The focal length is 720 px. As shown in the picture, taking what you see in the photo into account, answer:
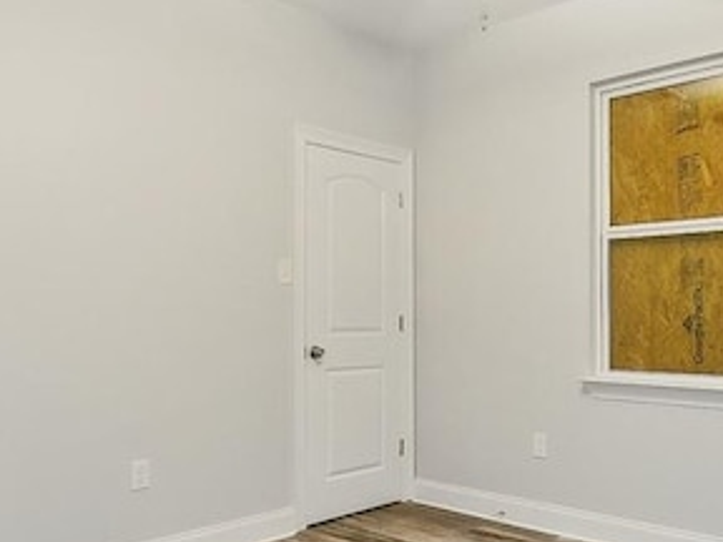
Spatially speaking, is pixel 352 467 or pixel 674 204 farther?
pixel 352 467

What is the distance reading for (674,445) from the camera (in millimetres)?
3107

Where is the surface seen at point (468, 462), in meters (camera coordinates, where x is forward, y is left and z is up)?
(3.97, -0.62, -1.09)

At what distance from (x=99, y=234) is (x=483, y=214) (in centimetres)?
196

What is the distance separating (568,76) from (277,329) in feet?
6.41

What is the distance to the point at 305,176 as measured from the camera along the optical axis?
3875mm

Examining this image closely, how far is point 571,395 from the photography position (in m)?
3.51

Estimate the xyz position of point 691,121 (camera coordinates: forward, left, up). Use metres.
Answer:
(3.23, -1.53, 0.68)

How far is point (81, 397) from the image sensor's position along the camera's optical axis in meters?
3.08

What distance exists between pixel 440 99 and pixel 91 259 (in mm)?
2176

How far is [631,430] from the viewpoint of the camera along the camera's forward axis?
10.7ft

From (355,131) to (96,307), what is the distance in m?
1.73

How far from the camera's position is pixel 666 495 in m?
3.11

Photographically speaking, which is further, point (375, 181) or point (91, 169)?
point (375, 181)

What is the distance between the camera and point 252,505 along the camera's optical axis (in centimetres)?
356

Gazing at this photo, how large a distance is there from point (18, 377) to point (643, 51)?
9.95ft

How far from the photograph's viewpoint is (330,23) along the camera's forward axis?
403 centimetres

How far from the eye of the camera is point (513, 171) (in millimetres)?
3866

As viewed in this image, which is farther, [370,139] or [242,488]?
[370,139]

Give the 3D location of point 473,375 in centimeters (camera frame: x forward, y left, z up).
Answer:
(398, -64, -59)

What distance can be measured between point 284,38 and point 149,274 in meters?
1.42
